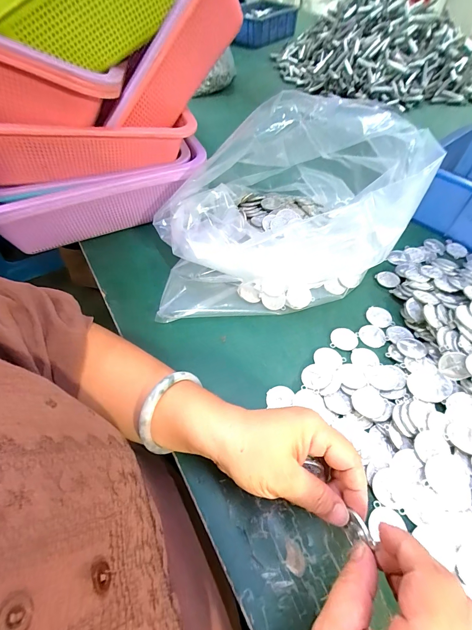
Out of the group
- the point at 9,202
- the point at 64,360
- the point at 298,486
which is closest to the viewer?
the point at 298,486

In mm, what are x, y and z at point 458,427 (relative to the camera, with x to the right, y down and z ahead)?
(203, 102, 278)

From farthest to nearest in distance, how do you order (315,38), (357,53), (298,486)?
(315,38), (357,53), (298,486)

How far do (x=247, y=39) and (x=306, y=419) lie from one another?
4.751 ft

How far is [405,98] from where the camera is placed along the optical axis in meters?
0.738

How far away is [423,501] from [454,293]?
0.241m

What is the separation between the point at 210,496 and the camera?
10.07 inches

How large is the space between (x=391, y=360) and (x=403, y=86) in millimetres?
764

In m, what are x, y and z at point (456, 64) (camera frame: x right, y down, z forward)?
(0.550, -0.624, 0.758)

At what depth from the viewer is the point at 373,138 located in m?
0.309

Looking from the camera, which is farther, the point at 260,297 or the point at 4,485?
the point at 260,297

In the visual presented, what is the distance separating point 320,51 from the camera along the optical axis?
34.27 inches

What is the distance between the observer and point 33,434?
0.167 metres

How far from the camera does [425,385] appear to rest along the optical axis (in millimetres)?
302

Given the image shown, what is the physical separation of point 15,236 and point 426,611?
19.03 inches

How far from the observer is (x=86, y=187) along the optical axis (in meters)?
0.360

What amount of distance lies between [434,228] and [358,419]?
342 mm

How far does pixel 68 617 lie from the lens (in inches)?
5.20

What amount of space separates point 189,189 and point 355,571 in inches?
16.05

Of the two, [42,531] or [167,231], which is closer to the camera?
[42,531]

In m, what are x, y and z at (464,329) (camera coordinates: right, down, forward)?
(0.244, 0.015, 0.325)

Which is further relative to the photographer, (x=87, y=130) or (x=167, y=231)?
(x=167, y=231)

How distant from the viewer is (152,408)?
23.6 cm
